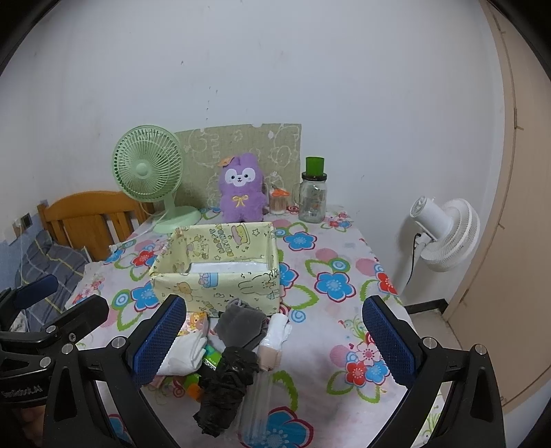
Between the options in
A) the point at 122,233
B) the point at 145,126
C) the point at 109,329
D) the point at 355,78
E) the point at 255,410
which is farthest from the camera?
the point at 122,233

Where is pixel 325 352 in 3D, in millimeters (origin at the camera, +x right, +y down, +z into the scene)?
(75, 169, 267)

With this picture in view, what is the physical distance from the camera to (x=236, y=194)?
0.596 meters

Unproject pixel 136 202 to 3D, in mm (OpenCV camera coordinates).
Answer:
(-529, -128, 685)

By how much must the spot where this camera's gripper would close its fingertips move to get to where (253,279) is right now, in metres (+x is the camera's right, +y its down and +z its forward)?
(-0.028, 0.022, 0.152)

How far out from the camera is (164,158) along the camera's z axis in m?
0.449

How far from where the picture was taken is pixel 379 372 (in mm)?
226

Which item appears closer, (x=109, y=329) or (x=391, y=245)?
(x=109, y=329)

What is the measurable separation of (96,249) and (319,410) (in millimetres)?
1156

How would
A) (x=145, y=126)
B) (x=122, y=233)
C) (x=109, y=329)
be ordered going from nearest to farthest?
1. (x=109, y=329)
2. (x=145, y=126)
3. (x=122, y=233)

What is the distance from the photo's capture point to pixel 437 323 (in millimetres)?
1004

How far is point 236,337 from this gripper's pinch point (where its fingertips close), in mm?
173

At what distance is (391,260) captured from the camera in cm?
85.9

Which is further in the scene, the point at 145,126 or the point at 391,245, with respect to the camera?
the point at 391,245

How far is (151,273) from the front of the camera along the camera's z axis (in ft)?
0.891

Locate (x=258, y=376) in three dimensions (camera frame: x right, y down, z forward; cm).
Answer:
(-2.1, 18.7, 23.8)

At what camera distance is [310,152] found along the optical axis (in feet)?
2.134

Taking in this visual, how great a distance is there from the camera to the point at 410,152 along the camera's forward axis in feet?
2.058

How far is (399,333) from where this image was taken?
0.235 ft

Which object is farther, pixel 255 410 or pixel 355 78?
pixel 355 78

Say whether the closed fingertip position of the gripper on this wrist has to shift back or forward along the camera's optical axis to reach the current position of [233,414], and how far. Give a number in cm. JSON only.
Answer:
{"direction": "forward", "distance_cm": 4.0}

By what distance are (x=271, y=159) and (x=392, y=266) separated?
2.344ft

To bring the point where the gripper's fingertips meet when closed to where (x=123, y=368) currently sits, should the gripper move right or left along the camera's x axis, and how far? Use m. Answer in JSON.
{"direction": "left", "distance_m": 0.053}

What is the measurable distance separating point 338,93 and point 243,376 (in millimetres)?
746

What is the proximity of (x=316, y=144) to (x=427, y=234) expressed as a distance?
503 millimetres

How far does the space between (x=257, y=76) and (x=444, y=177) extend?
2.717ft

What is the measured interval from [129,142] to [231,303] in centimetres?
47.0
